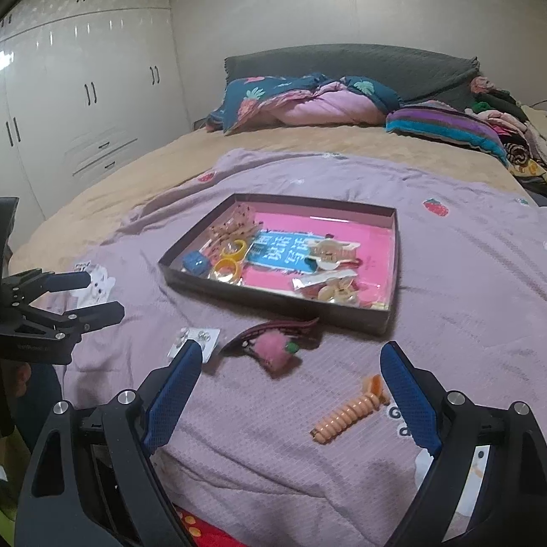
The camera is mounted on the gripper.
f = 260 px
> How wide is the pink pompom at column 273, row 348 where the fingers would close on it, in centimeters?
3.8 cm.
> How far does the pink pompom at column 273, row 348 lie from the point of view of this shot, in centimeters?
23.5 cm.
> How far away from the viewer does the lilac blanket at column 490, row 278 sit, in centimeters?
29.5 cm.
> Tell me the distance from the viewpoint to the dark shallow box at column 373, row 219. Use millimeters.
414 mm.
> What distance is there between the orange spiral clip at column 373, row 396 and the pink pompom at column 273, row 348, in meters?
0.102 m.
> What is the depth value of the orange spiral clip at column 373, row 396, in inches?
7.9 in.
